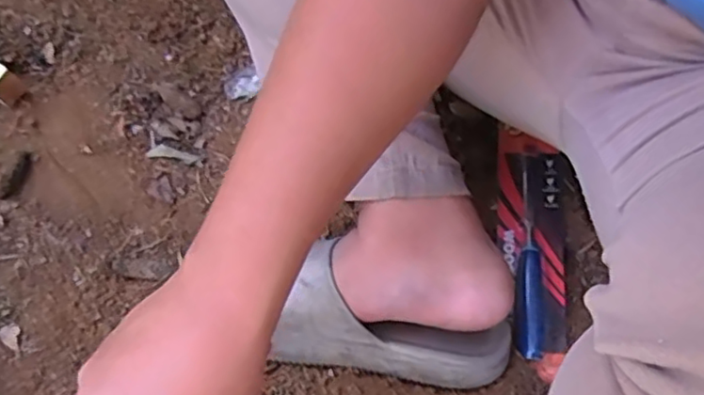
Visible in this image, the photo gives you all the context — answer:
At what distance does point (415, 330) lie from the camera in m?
0.52

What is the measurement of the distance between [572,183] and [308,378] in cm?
32.4

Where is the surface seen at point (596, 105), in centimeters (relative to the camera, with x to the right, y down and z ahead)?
(14.4, -5.4, 37.0)

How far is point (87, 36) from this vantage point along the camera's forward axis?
77.7 cm

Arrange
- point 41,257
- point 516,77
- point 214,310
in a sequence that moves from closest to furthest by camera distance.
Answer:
point 214,310 → point 516,77 → point 41,257

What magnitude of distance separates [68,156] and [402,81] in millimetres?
490

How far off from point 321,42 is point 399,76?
0.145ft

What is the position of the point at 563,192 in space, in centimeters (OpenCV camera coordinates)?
(21.2, -0.5, 63.3)

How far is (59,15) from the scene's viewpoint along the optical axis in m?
0.78

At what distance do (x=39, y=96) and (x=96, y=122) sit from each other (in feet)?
0.33

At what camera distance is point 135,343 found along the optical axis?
0.32 metres

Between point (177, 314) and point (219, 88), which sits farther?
point (219, 88)

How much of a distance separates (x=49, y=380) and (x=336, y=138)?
15.09 inches

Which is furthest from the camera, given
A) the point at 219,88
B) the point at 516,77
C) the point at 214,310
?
the point at 219,88

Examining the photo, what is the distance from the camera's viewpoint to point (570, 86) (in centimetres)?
41.2

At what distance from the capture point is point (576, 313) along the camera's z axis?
0.59 metres

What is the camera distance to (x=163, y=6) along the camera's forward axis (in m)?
0.77

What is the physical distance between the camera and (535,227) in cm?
60.9

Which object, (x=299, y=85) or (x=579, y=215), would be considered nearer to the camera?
(x=299, y=85)

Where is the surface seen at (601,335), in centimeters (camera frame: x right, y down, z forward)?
(6.5, 3.6, 16.5)

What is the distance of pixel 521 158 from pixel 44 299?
485 millimetres

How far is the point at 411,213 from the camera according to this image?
0.49 metres

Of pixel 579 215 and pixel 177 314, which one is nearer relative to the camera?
pixel 177 314
